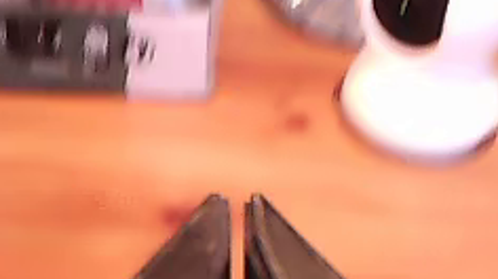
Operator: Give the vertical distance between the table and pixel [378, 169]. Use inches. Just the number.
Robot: 0.0
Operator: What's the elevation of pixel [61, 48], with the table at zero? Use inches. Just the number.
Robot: 1.3
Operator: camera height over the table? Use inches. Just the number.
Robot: 10.9
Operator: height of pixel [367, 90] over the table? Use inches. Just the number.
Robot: 1.0
